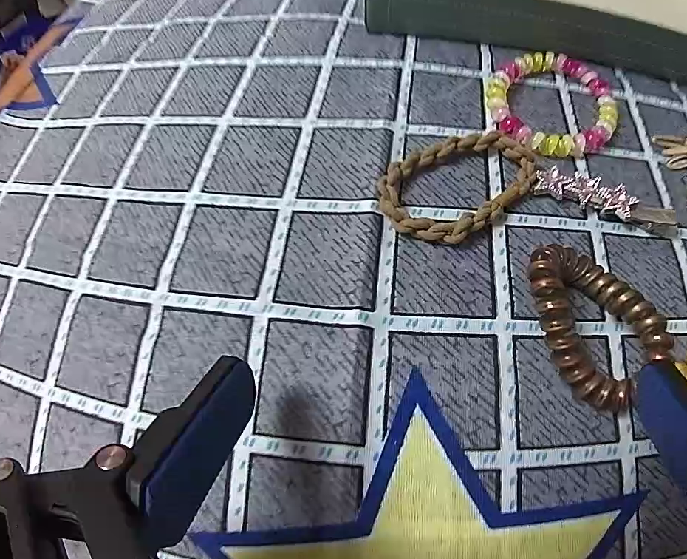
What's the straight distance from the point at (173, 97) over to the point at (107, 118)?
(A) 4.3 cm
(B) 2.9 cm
(A)
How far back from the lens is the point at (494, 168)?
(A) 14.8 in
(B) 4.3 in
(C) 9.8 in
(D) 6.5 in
(D)
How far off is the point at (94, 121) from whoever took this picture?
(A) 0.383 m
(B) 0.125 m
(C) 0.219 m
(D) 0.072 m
(C)
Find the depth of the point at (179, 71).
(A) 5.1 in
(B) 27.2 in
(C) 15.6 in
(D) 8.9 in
(D)
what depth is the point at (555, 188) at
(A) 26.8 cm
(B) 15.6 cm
(B)
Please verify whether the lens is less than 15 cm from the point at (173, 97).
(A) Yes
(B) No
(B)
